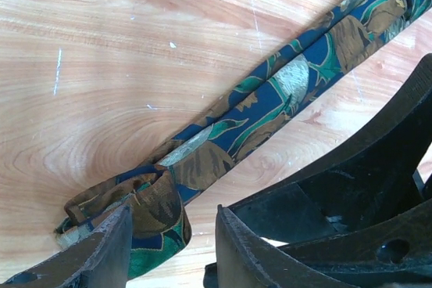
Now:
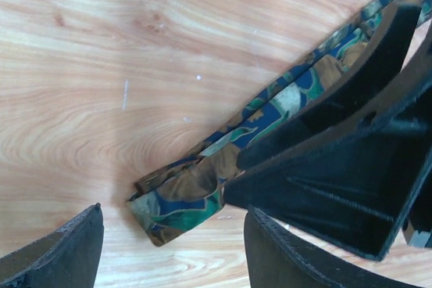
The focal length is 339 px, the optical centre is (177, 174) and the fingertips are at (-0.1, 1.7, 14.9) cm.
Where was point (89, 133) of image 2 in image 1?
out of view
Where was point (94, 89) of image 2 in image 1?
[6, 64]
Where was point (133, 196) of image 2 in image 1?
[63, 224]
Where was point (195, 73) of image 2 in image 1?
[168, 38]
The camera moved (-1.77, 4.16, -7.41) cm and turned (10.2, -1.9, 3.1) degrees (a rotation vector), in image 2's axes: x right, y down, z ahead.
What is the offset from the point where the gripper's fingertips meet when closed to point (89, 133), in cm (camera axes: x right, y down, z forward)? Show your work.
In image 1: out of view, so can't triangulate
Estimated depth ≈ 23.5 cm
Right of the camera = (x − centre x) × depth ÷ focal length = (89 − 177) × 23.5 ÷ 339 = -6.1 cm
Down from the camera = (y − centre y) × depth ÷ focal length = (133 − 174) × 23.5 ÷ 339 = -2.8 cm
Offset = (right, down, depth) − fingertips = (-6.1, -2.8, 23.5) − (-0.1, 1.7, 14.9) = (-6.0, -4.5, 8.6) cm
Would the fingertips close on that exact spot? no
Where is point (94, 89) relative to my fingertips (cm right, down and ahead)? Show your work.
In image 1: (6, 64)
Lens distortion: small
Corrected for the turn = (6, 64) rotated by (-10.2, 1.9, -3.1) degrees = (22, 137)
Disparity in x = 22 − 94 = -72 px
Pixels from centre = 22 − 177 = -155 px
Depth = (focal length × move right − pixels from centre × move ahead) ÷ disparity = (339 × (-1.77) − (-155) × (-7.41)) ÷ (-72) = (-600.03 − 1148.55) ÷ (-72) = -1748.58 ÷ (-72) = 24.3 cm
Right of the camera = (x − centre x) × depth ÷ focal length = (94 − 177) × 24.3 ÷ 339 = -5.9 cm
Down from the camera = (y − centre y) × depth ÷ focal length = (89 − 174) × 24.3 ÷ 339 = -6.1 cm
Offset = (right, down, depth) − fingertips = (-5.9, -6.1, 24.3) − (-0.1, 1.7, 14.9) = (-5.8, -7.8, 9.4) cm
Would the fingertips close on that exact spot? no
